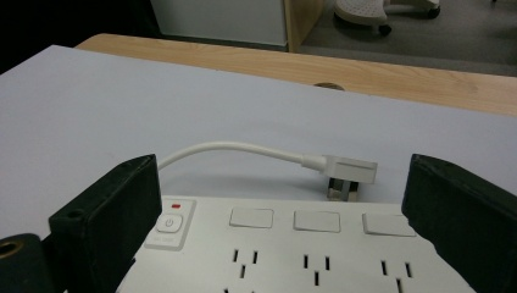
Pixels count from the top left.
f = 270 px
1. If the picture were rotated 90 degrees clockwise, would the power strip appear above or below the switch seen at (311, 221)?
above
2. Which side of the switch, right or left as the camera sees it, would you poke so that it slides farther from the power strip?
left
